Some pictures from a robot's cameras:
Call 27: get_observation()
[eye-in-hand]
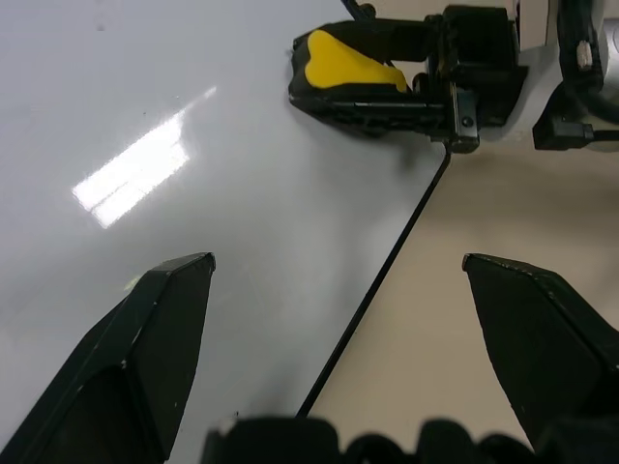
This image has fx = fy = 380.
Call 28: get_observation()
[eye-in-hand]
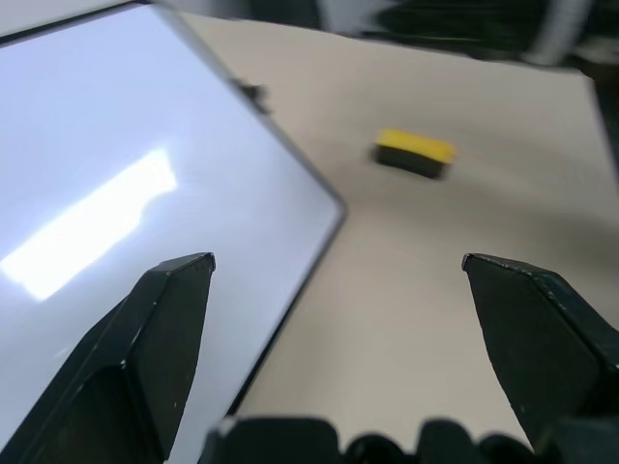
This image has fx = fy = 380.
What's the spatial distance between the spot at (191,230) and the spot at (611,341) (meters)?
Approx. 0.179 metres

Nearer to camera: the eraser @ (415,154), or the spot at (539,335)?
The spot at (539,335)

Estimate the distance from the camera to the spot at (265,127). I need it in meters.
Approx. 0.263 metres

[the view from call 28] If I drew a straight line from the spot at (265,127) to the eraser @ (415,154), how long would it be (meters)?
Approx. 0.152 metres

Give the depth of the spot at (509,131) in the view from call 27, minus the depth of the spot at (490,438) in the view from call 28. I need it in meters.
0.124 metres

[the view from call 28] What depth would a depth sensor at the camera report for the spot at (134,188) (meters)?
Approx. 0.188 metres

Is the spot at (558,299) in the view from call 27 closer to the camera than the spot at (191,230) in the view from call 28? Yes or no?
Yes

